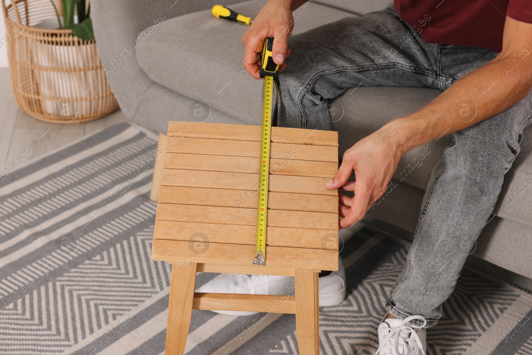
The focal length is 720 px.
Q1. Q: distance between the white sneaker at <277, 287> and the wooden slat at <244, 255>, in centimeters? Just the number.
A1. 30.3

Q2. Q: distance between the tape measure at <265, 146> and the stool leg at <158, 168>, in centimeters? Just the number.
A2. 48.1

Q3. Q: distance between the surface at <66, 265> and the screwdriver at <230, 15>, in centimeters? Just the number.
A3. 62.8

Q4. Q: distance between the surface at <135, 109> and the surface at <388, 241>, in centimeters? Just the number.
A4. 62.0

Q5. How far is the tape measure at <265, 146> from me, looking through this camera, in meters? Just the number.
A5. 1.113

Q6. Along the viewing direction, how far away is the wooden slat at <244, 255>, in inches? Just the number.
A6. 40.3

